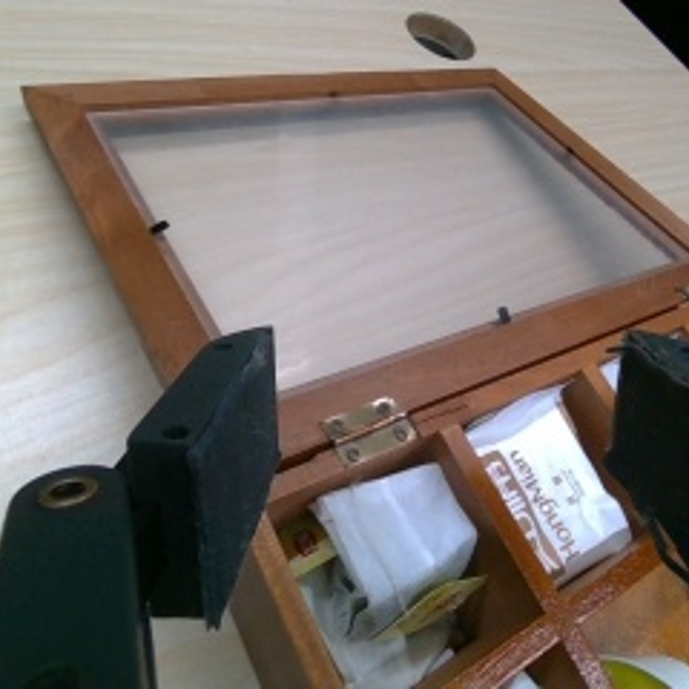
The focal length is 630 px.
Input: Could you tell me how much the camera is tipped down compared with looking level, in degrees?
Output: 53 degrees
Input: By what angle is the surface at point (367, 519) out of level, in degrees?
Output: 13 degrees
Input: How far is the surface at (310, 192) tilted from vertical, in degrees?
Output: 89 degrees
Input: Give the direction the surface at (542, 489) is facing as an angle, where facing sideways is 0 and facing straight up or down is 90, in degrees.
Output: 86 degrees
